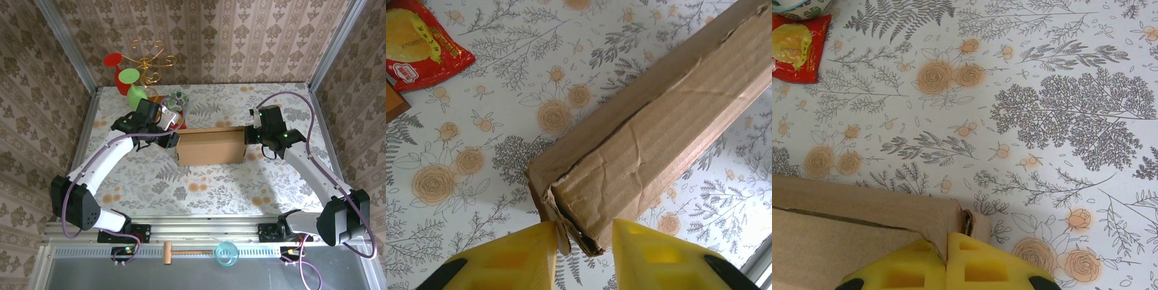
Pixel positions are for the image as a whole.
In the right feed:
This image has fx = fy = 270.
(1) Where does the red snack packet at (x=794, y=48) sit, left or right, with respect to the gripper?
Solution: left
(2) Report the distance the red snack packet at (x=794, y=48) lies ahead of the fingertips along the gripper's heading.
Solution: roughly 312 millimetres
